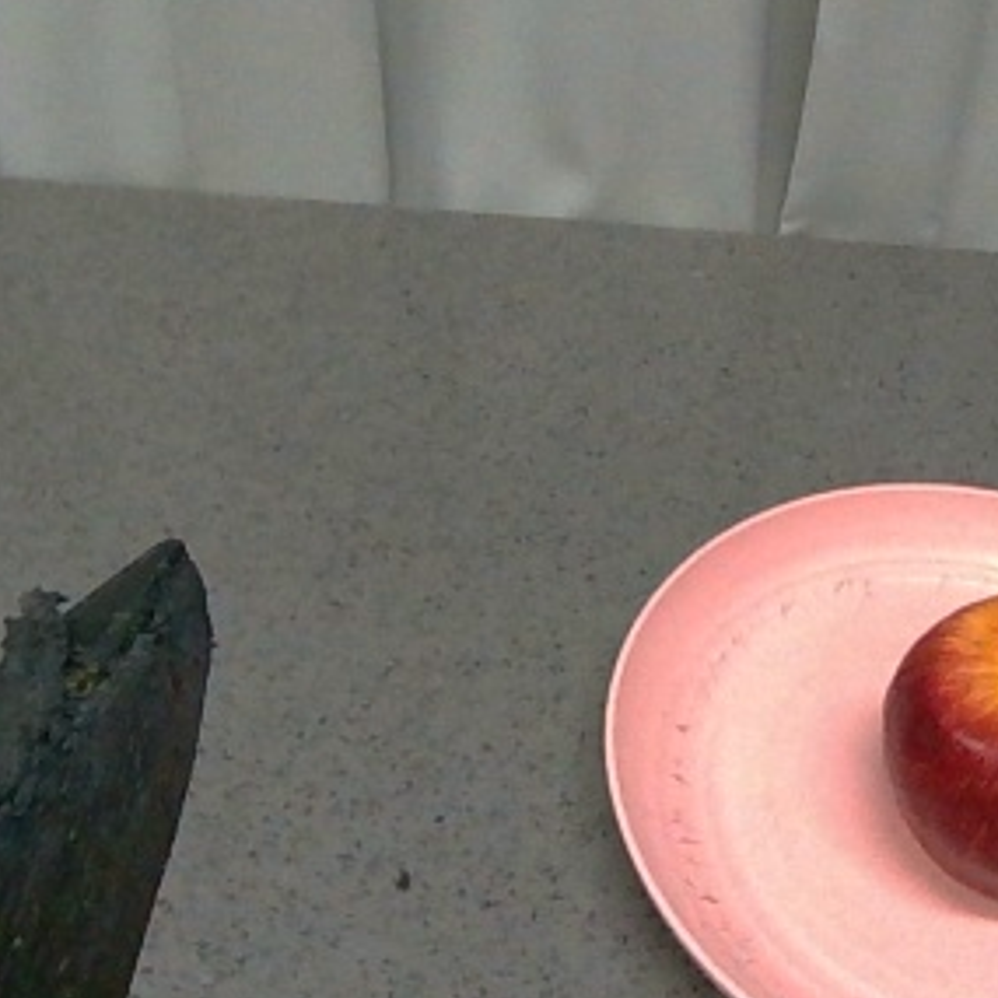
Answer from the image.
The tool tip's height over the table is 28.3 centimeters.
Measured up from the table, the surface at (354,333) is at 0.0 centimeters.
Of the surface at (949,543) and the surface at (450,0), the surface at (450,0) is higher.
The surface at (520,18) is 10.7 centimeters above the table.
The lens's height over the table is 35.4 centimeters.
